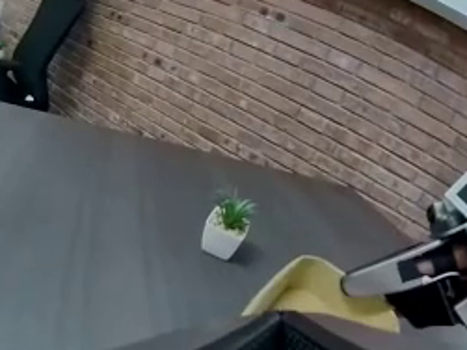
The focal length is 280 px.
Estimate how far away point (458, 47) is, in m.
0.80
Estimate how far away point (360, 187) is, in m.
1.00
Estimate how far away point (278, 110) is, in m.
1.04
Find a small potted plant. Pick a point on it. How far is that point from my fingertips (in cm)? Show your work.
Where the fingertips would meet: at (292, 302), depth ≈ 11.0 cm
Small potted plant: at (226, 229), depth ≈ 35.0 cm
Forward = object depth − fingertip depth = 35.0 − 11.0 = 24.0 cm
Right of the fingertips ≈ -6.8 cm
Down from the fingertips ≈ 1.8 cm
Total distance = √(forward² + right² + down²) = √(24.0² + (-6.8)² + 1.8²) = 25.0 cm
